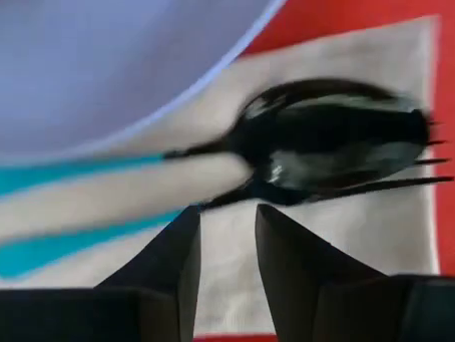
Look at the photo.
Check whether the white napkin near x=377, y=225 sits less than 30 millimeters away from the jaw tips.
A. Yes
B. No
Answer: B.
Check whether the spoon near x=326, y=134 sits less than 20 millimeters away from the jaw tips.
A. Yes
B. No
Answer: B.
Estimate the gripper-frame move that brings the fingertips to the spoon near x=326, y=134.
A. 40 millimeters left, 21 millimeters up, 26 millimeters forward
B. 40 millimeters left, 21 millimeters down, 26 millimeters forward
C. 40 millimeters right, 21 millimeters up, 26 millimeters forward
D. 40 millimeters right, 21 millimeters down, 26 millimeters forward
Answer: C.
